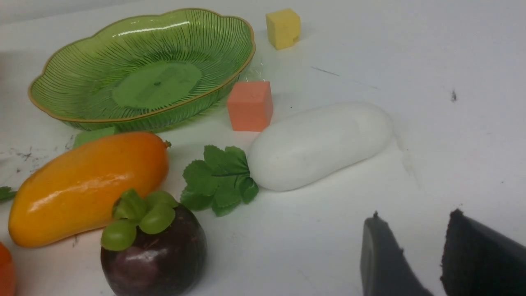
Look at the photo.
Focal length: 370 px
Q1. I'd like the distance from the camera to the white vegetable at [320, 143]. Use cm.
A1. 28.9 cm

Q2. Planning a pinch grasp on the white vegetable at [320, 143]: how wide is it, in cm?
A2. 5.5 cm

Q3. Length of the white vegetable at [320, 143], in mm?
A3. 124 mm

